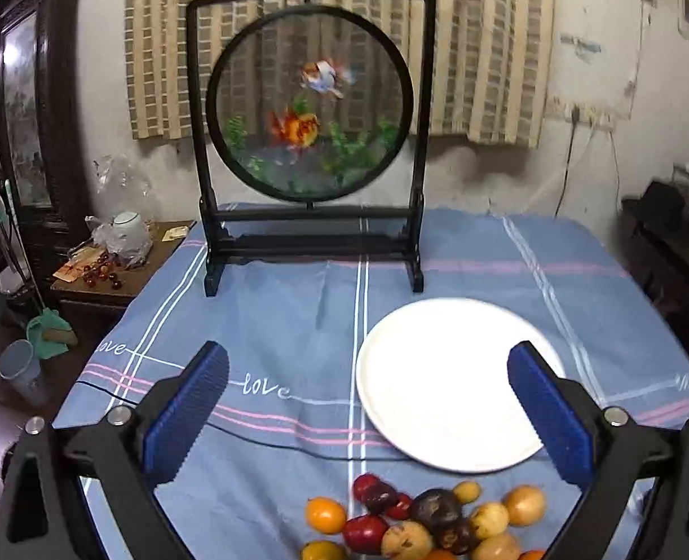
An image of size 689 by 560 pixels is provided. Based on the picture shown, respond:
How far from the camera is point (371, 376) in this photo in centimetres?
39.0

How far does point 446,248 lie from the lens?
0.62 metres

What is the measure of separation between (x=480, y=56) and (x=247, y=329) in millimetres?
920

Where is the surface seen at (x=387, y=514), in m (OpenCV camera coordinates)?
(0.034, 0.213, 0.259)

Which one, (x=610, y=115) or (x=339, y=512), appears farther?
(x=610, y=115)

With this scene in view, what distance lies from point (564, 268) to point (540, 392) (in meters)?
0.58

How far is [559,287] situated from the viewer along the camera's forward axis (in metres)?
0.51

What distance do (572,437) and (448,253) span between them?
0.57 m

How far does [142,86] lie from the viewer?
37.36 inches

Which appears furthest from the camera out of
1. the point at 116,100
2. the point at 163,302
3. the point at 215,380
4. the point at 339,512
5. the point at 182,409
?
the point at 116,100

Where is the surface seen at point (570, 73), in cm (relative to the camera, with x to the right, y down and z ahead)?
(78.1, -69.9, 85.1)

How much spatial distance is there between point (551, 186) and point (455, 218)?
26.41 inches

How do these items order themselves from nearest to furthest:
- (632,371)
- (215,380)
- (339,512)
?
(215,380), (339,512), (632,371)

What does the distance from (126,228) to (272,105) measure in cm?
99.0

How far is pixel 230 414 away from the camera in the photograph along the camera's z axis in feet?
1.20

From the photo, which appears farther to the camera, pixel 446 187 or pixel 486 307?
pixel 446 187

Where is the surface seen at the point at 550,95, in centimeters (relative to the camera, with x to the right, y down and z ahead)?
(70.7, -62.4, 91.3)

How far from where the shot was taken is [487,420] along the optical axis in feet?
1.14

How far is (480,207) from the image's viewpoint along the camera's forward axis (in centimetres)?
120.7

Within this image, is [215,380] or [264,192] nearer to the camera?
[215,380]

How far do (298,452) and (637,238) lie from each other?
135.5 cm

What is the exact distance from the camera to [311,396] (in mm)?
391

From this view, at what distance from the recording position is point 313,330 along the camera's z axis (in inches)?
18.58
